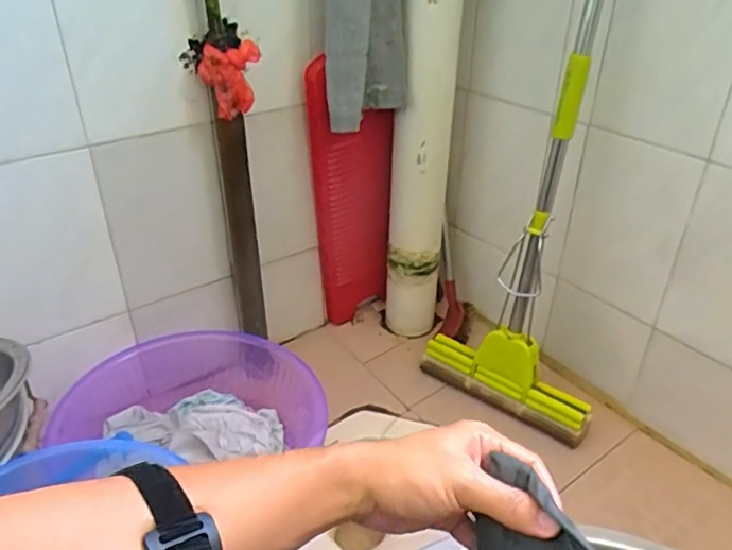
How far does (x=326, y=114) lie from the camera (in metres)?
1.012

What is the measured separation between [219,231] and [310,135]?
256 mm

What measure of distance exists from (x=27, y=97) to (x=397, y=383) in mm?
820

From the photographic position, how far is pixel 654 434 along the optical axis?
1.084 metres

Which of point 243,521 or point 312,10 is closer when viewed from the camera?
point 243,521

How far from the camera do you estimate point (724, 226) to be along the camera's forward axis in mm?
869

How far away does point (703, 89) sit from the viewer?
0.831 metres

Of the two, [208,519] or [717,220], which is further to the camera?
[717,220]

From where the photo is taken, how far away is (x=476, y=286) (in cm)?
137.2

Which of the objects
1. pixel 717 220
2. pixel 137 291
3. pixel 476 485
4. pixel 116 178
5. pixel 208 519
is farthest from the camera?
pixel 137 291

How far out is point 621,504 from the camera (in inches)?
37.81

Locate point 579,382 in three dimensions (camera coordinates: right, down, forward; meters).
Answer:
(0.434, 0.219, 1.220)

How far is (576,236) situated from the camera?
3.602 feet

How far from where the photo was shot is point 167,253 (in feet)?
3.670

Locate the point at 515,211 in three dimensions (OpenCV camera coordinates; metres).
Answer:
(0.316, -0.134, 1.274)

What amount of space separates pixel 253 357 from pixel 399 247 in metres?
0.362

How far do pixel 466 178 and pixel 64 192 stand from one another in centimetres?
75.4

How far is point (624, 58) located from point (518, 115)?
247 millimetres

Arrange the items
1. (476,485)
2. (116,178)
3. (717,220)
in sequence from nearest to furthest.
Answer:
(476,485), (717,220), (116,178)

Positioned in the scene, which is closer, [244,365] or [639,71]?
[639,71]

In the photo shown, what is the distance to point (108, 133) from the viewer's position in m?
0.876

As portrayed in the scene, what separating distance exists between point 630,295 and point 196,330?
779mm

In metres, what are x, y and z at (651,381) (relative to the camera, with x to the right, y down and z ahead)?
(0.503, 0.188, 1.057)
